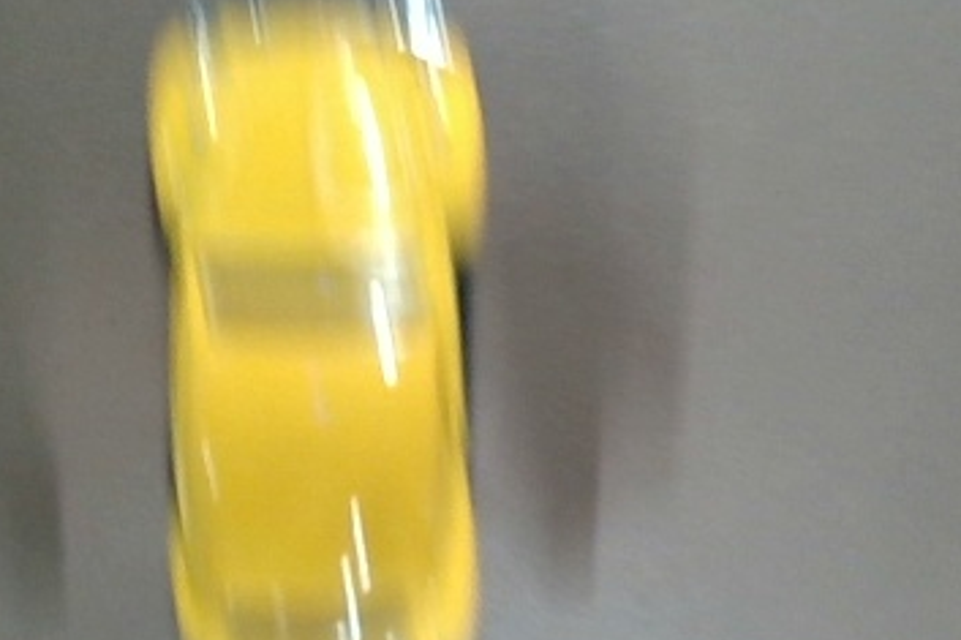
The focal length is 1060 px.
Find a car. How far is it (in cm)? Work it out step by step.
Position in the image: (314, 110)
Opposite edges: (172, 367), (464, 367)
Size in pixels = 464 - 172 = 292 px
True size ≈ 3.6 cm
Depth = focal length * true size / size in pixels = 1060 * 3.6 / 292 = 13.1 cm
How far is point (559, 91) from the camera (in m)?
0.161
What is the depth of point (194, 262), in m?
0.126
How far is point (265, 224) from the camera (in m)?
0.124
